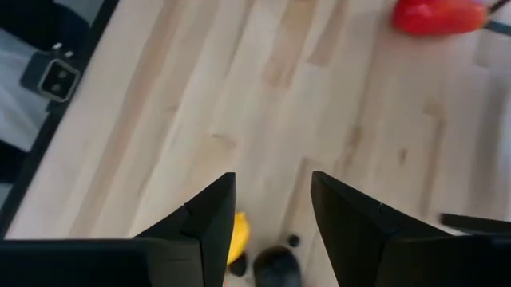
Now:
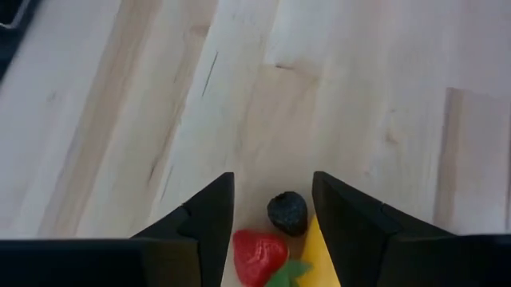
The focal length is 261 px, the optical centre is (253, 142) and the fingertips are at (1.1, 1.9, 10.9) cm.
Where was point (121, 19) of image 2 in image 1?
[128, 98]
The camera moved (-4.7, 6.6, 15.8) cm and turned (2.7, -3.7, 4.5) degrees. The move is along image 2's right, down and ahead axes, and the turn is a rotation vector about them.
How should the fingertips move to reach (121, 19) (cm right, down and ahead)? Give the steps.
Match in image 1: (128, 98)
Lens distortion: small
With the camera's turn undone = (128, 98) rotated by (-2.7, 3.7, -4.5) degrees = (146, 121)
Parallax in y = 121 − 19 = 102 px
Pixels from centre = 121 − 142 = -21 px
Depth = (focal length × move down − pixels from centre × move ahead) ÷ parallax = (261 × 6.6 − (-21) × 15.8) ÷ 102 = (1722.6 − (-331.8)) ÷ 102 = 2054.4 ÷ 102 = 20.1 cm
Right of the camera ≈ -10.3 cm
Down from the camera ≈ -9.6 cm
Offset = (right, down, depth) − fingertips = (-10.3, -9.6, 20.1) − (1.1, 1.9, 10.9) = (-11.4, -11.5, 9.2) cm
Between the fingers? no
